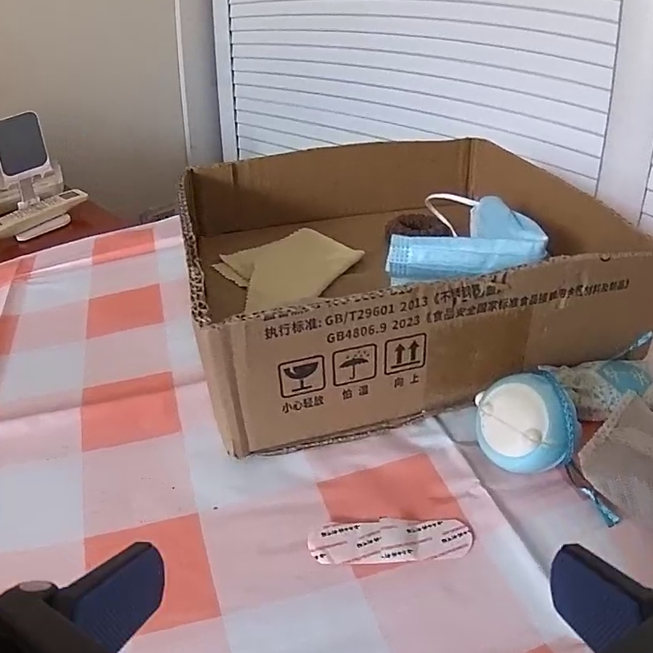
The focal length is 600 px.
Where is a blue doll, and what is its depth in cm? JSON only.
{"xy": [521, 427], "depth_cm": 24.7}
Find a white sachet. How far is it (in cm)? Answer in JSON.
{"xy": [393, 543], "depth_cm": 24.3}
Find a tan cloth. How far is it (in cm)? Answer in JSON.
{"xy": [289, 266], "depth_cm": 37.9}
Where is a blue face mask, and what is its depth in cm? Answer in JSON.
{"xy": [465, 250], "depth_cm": 31.1}
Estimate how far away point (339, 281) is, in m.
0.371
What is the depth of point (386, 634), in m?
0.213
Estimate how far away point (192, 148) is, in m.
1.016
